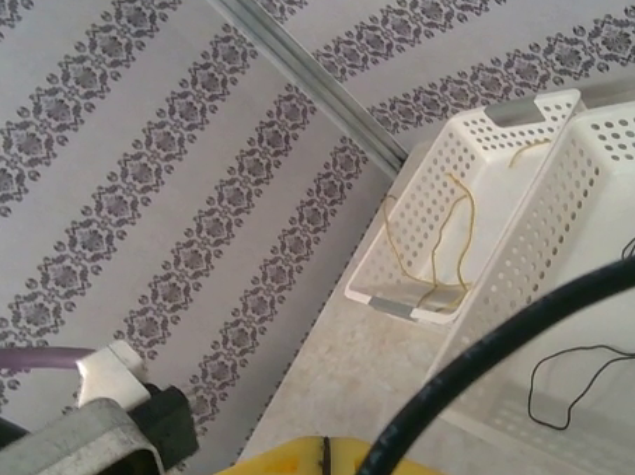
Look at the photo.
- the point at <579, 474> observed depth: 38.1 cm
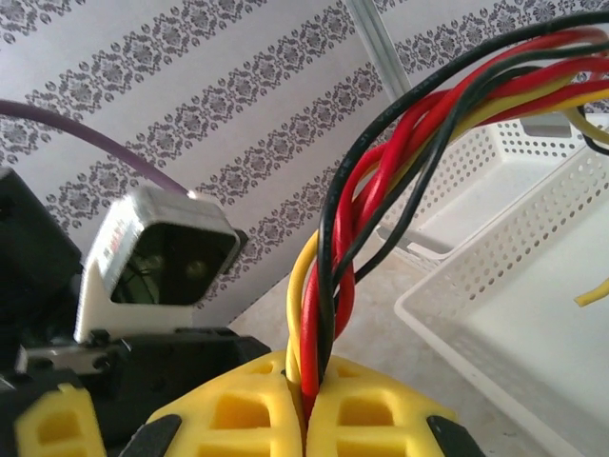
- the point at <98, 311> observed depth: 15.7 cm
